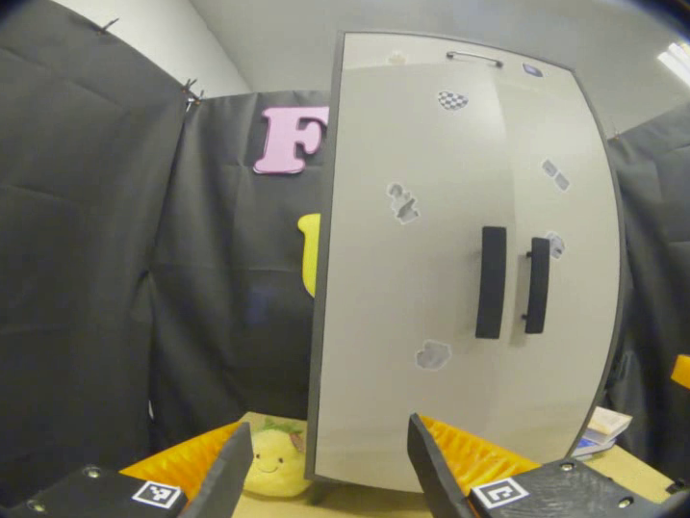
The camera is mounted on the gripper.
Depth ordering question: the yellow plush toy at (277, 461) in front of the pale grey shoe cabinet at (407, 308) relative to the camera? no
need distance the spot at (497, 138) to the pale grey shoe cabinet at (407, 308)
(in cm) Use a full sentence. distance from the spot at (497, 138) to the pale grey shoe cabinet at (407, 308) is roughly 32.2 cm
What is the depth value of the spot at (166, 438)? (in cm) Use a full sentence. The spot at (166, 438) sits 82.5 cm from the camera.
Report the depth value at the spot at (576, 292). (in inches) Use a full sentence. The spot at (576, 292) has a depth from the camera of 14.1 in.
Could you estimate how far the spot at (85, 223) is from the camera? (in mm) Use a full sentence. The distance between the lens and the spot at (85, 223) is 622 mm.
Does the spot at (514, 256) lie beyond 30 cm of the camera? yes
